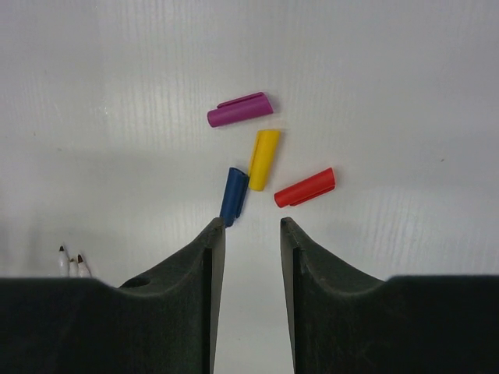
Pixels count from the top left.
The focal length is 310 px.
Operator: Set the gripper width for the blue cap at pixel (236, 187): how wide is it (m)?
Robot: 0.013 meters
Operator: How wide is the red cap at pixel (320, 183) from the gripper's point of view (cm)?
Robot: 1.3 centimeters
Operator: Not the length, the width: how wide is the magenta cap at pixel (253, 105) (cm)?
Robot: 1.4 centimeters
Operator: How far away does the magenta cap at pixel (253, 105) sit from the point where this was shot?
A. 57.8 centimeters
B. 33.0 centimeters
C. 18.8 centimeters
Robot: C
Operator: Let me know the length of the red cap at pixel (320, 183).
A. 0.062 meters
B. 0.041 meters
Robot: B
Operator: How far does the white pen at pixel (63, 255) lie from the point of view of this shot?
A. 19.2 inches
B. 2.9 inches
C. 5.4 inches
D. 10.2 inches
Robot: D
